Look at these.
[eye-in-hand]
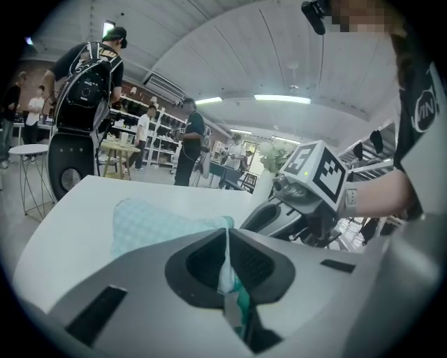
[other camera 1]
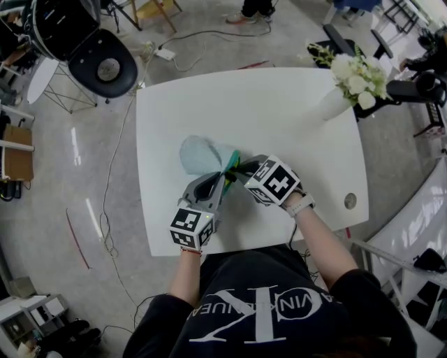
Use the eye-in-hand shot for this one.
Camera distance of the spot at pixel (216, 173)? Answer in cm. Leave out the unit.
216

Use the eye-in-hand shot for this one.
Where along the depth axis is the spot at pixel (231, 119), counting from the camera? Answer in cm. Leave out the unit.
458

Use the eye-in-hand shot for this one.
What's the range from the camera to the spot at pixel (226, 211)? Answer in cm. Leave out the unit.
35

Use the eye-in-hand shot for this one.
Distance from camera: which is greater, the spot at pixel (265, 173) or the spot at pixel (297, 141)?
spot at pixel (297, 141)

